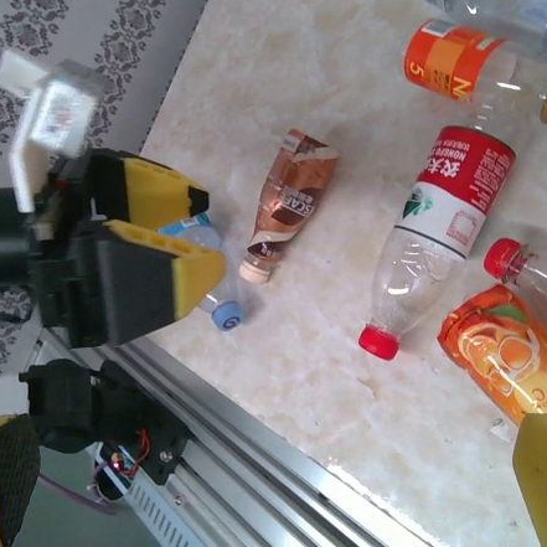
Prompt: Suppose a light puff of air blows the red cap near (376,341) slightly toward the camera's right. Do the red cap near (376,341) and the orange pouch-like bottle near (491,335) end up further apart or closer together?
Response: Closer together.

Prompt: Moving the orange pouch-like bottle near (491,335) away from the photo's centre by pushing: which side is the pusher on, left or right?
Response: Left.

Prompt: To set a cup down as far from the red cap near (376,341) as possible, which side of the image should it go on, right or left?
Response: Left.

